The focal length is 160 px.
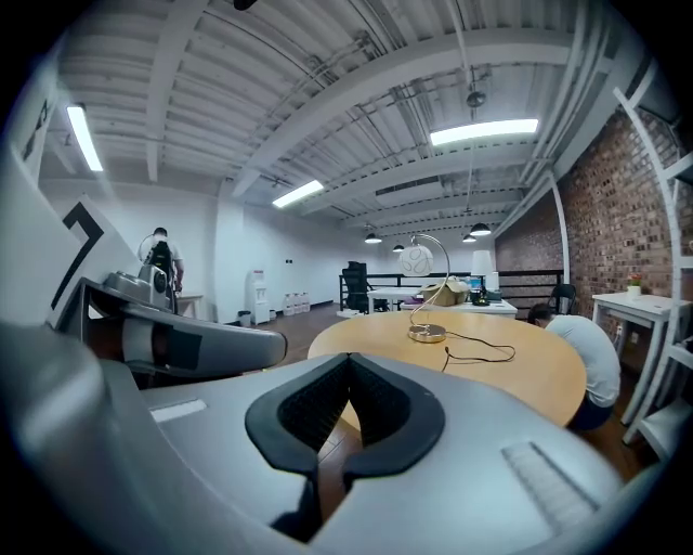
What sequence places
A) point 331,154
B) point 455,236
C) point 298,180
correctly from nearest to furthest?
point 331,154, point 298,180, point 455,236

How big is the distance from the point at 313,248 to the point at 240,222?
219.7 cm

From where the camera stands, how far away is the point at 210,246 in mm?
2634

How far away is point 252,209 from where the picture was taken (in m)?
3.304

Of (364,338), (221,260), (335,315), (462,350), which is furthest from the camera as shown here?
(335,315)

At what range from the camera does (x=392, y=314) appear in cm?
97.5

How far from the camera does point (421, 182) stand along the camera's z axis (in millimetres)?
2758

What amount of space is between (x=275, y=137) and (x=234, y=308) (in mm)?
3079

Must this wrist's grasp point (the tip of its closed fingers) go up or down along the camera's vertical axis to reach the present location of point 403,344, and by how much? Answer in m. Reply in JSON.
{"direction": "down", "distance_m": 0.202}

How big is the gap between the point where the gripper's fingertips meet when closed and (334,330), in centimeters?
67.0

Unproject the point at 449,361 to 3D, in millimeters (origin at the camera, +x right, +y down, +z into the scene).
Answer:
(293, 252, 391)

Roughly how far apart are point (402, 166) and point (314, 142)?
1.581 meters

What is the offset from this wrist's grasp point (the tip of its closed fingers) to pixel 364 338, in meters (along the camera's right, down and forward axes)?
(0.073, 0.207, 0.518)

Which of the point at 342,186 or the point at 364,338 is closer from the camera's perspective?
the point at 364,338

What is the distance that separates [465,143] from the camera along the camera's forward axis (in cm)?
180.3

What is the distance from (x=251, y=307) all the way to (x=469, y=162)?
478.6 cm

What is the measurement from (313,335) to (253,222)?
2811 mm

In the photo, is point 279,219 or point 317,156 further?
point 279,219

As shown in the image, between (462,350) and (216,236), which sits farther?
(216,236)

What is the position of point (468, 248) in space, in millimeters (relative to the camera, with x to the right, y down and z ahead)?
(3909, -810, 4569)

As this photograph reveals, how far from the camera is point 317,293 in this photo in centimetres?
490.2

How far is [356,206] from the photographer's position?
455.1 centimetres

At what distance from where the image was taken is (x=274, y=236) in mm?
3782

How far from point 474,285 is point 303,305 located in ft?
12.821

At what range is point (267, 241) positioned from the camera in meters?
3.647

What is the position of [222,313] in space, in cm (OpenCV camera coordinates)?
(-241.1, 77.2, 264.5)

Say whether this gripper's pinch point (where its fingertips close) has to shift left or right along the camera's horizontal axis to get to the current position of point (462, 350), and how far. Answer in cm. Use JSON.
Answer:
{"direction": "right", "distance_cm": 38.0}
